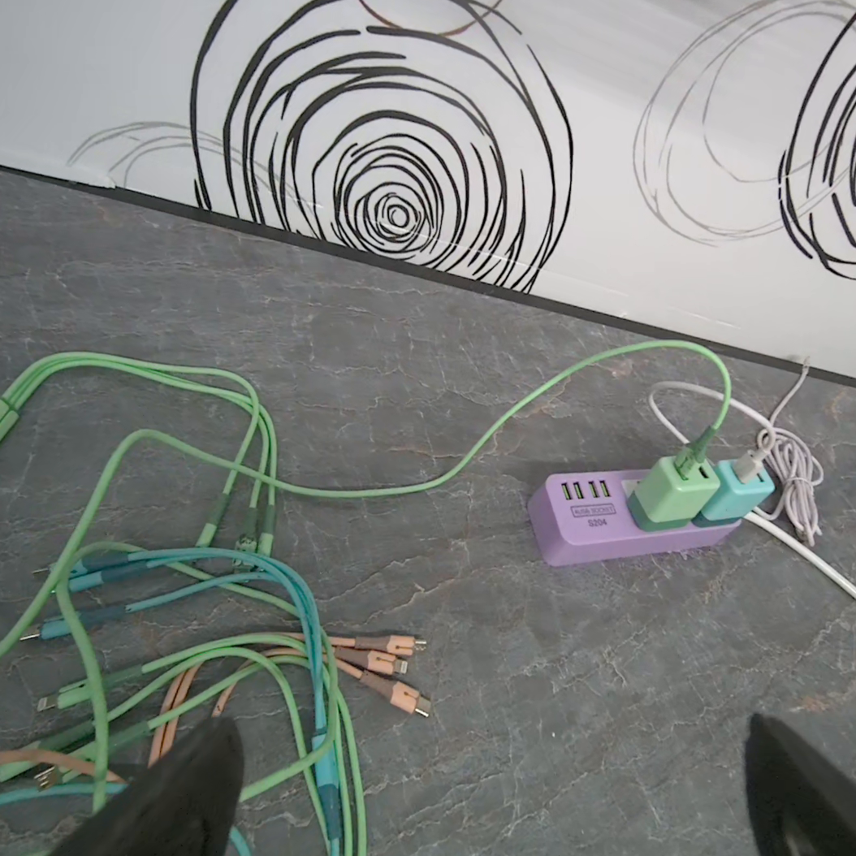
Which way should the gripper drift, right or left, to bump into the teal plug at (735, 495)?
Right.
Should someone behind the camera, looking the same way, grab the teal plug at (735, 495) with their right or left hand to avoid reaching across their body?
Right.
If the camera panned left, would the green plug at (672, 491)'s distance from the centre of the view grow?
Yes.
